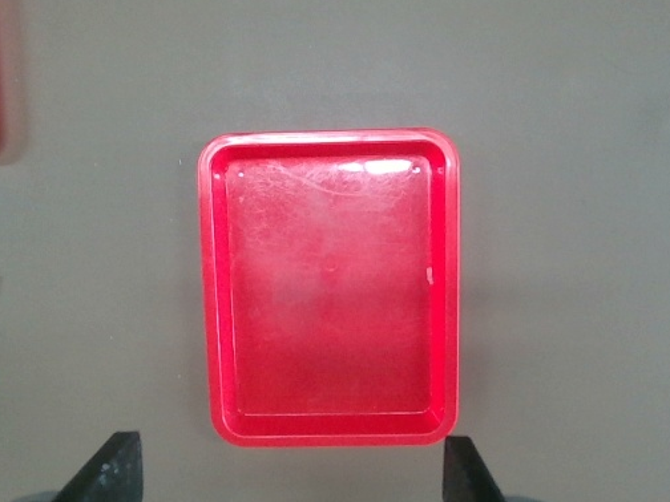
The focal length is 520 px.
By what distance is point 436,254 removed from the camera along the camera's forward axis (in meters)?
0.550

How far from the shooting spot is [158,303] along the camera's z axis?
0.568 m

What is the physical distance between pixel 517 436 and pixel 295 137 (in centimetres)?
41.0

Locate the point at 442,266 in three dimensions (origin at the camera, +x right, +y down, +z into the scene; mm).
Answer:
(112, 16, 542)

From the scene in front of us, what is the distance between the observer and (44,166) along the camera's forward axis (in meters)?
0.557

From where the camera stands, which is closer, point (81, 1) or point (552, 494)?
point (81, 1)

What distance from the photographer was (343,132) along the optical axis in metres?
0.528

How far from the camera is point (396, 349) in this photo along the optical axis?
1.857ft

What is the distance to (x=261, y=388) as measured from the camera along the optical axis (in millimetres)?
574

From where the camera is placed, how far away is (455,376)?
545 mm

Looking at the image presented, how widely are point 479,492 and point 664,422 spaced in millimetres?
578

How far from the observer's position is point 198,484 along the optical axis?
23.15 inches

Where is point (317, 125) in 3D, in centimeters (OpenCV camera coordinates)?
(-1.9, -13.2, 54.5)

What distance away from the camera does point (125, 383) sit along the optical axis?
57.8 cm

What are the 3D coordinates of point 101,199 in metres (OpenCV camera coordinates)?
(-0.255, -0.056, 0.559)

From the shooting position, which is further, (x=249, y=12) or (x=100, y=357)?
(x=100, y=357)

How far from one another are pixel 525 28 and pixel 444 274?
266 mm

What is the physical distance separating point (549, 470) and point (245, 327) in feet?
1.248

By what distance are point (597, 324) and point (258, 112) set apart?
1.418 ft

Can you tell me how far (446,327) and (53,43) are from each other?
0.513m

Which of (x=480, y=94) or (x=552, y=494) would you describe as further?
(x=552, y=494)
